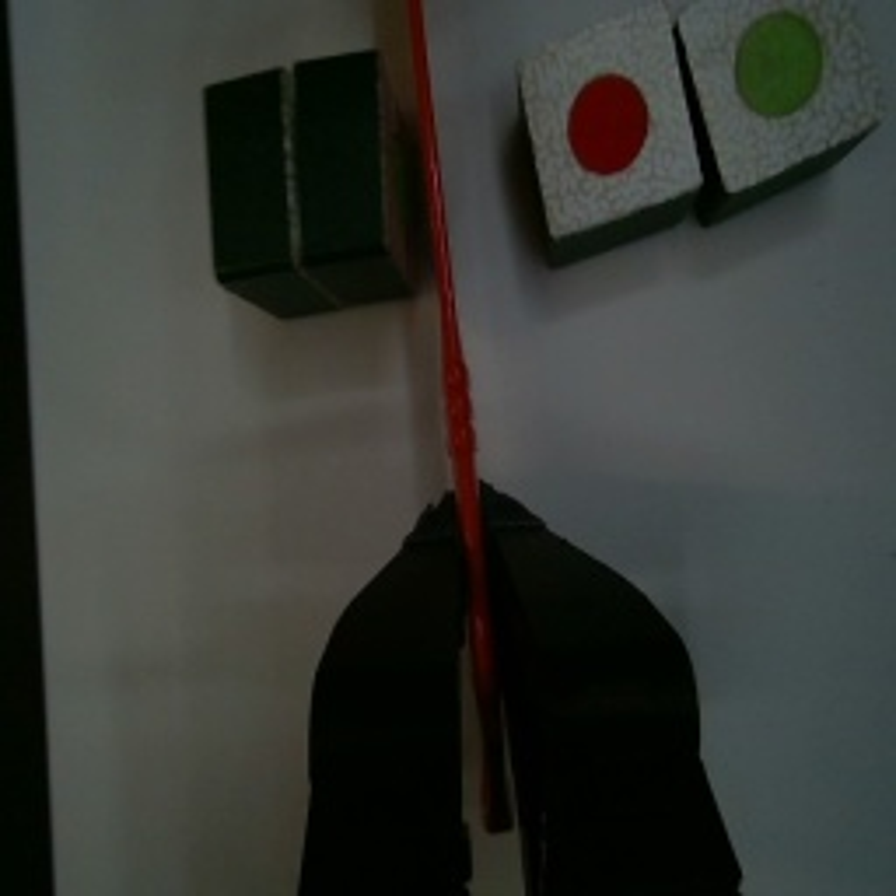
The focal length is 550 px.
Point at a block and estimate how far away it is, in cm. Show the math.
Position in the image: (603, 106)
Endpoints: (532, 150), (687, 118)
Span in the image = √((687 - 532)² + (150 - 118)²) = 158 px
Actual span ≈ 3.4 cm
Depth = focal length × actual span / span in the image = 550 × 3.4 / 158 = 11.8 cm
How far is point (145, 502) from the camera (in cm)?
16.5
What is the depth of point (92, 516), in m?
0.167
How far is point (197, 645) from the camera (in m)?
0.162
